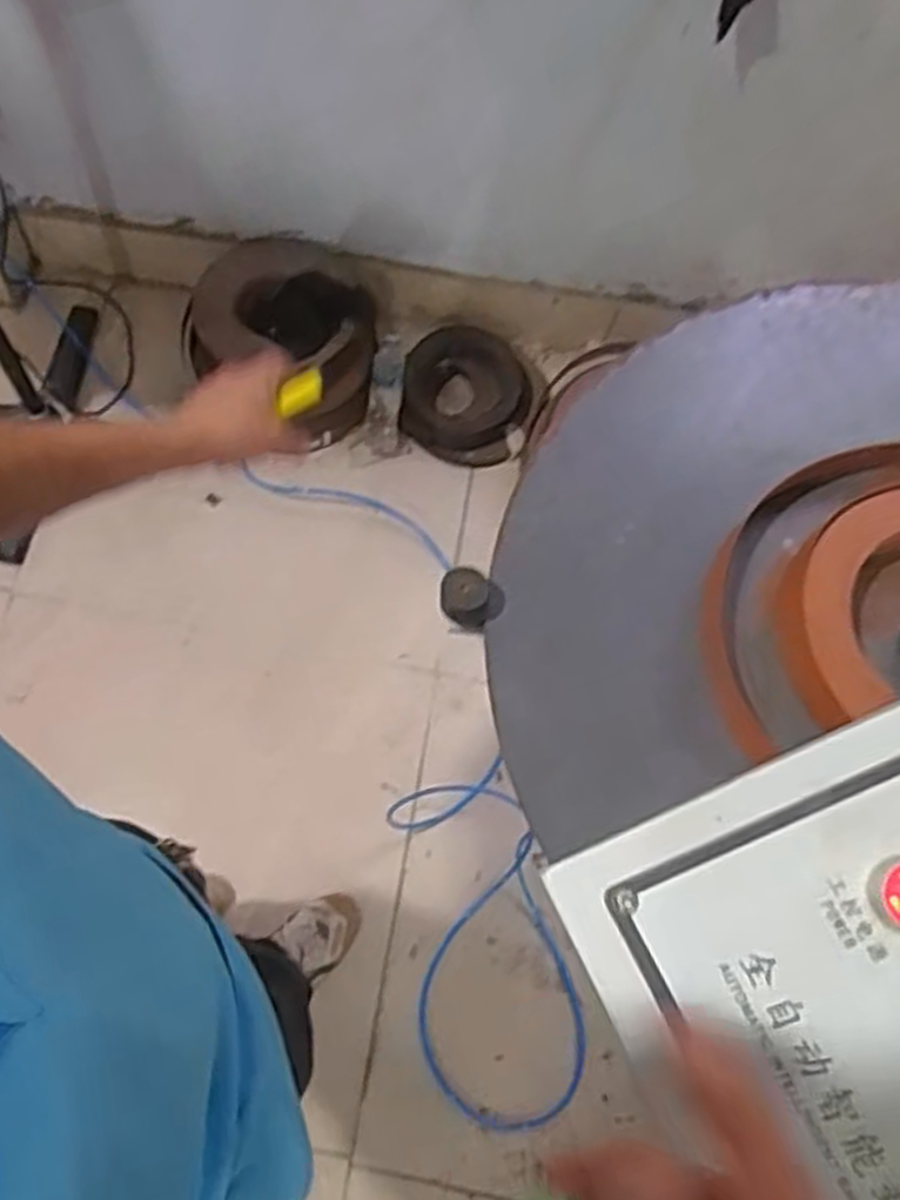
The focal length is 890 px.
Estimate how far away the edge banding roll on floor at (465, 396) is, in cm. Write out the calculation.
Edges: (463, 323), (463, 467)
Physical size: about 28.6 cm
Size in pixels = 467 - 323 = 144 px
Depth = focal length * physical size / size in pixels = 890 * 28.6 / 144 = 176.8 cm
